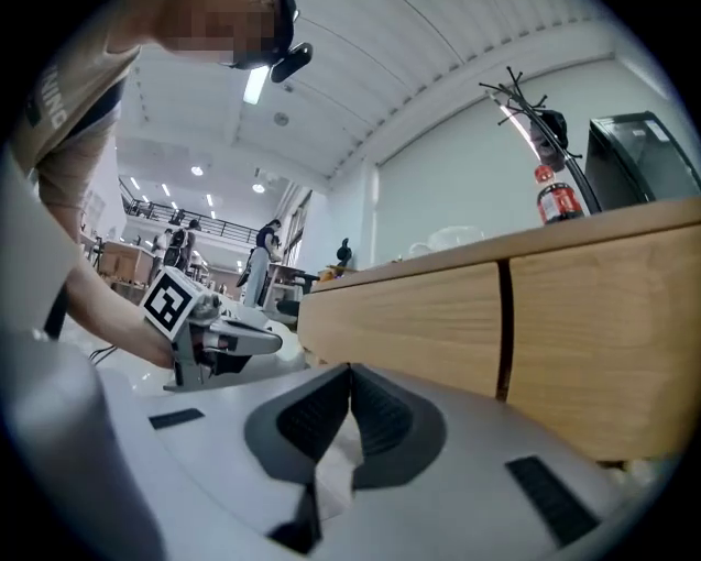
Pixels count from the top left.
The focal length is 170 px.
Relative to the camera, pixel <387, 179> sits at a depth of 2.07 meters.
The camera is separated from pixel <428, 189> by 1.49 meters.
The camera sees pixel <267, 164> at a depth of 2.44 meters.
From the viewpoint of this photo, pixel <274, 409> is 0.06 meters away.
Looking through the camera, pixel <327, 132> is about 2.10 meters away.
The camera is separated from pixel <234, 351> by 0.18 meters.
